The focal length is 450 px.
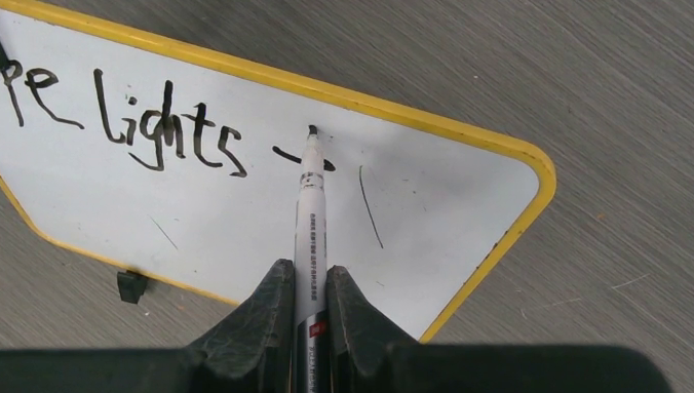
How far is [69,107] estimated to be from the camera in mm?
215

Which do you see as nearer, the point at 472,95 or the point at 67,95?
the point at 67,95

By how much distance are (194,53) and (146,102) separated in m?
0.044

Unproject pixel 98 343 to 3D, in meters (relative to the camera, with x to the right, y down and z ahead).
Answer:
(-0.209, 0.123, 0.352)

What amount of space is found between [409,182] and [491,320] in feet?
0.645

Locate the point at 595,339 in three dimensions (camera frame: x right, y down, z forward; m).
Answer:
(0.192, 0.111, 0.347)

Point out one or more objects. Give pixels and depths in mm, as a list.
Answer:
- white marker [309,226]: 133 mm
- board [198,205]: 252 mm

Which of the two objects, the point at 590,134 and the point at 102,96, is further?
the point at 590,134

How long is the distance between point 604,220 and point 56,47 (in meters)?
0.368

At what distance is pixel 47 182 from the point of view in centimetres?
26.6

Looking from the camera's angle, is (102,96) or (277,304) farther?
(102,96)

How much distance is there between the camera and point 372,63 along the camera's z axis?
35.0cm

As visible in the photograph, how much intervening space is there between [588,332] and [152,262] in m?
0.334

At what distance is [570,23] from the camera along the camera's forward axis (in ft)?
1.142

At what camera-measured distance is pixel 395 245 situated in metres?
0.237

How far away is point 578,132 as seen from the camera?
13.70 inches

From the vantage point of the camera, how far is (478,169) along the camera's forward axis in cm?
18.8

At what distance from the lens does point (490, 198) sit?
7.78 inches
